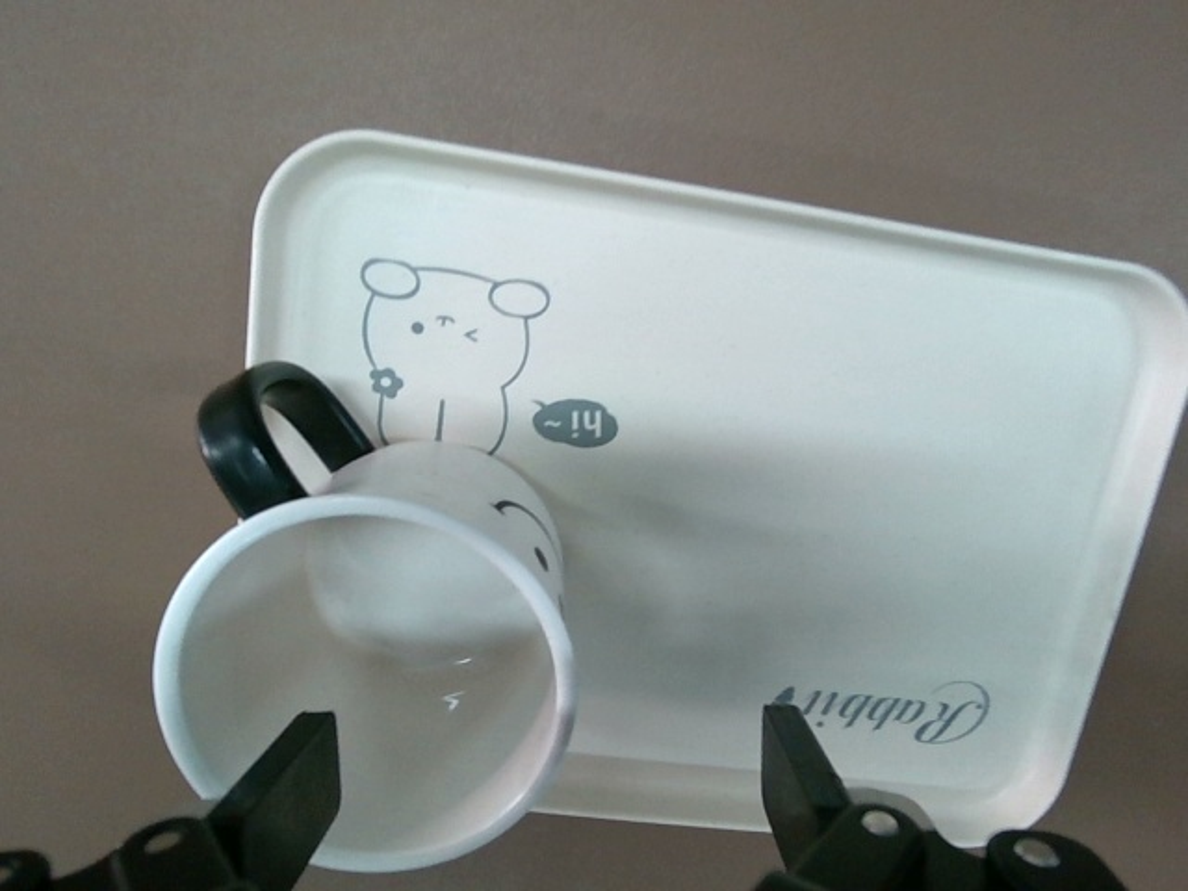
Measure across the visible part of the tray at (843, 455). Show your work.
True span ~ 22.3 cm
Opposite edges: (632, 820), (739, 196)
Span in the image = sqrt((739 - 632)**2 + (820 - 196)**2) = 633 px
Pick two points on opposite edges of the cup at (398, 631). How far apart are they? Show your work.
True span ~ 8.8 cm
Opposite edges: (177, 591), (572, 664)
Span in the image = sqrt((572 - 177)**2 + (664 - 591)**2) = 402 px
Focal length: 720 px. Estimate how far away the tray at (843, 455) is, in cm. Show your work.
Distance from the camera = focal length * true span / span in the image = 720 * 22.3 / 633 = 25.4 cm
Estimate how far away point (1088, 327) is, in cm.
24.5
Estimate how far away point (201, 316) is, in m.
0.227
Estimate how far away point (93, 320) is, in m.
0.225
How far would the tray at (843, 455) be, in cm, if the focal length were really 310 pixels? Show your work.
Distance from the camera = focal length * true span / span in the image = 310 * 22.3 / 633 = 10.9 cm
